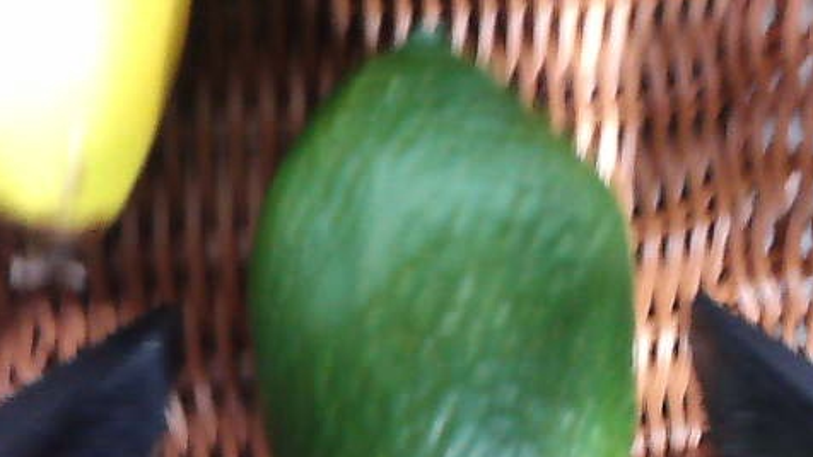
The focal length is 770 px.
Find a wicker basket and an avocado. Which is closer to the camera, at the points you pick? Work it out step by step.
Wicker basket: pixel (748, 50), depth ~ 14.5 cm
Avocado: pixel (441, 283), depth ~ 9.6 cm
Depths: 9.6 < 14.5
Closer: avocado
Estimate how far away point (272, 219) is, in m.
0.105
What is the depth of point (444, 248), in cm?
9.6
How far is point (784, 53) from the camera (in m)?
0.139
